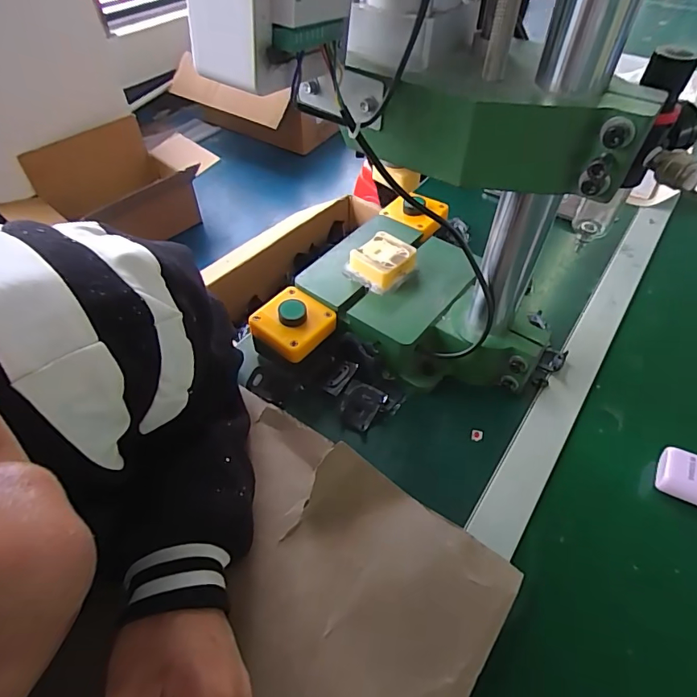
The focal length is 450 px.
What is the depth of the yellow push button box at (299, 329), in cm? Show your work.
Endpoints: (267, 346), (317, 300)
True size ≈ 7.1 cm
Apparent size = sqrt((317 - 267)^2 + (346 - 300)^2) = 68 px
Depth = focal length * true size / apparent size = 450 * 7.1 / 68 = 47.0 cm
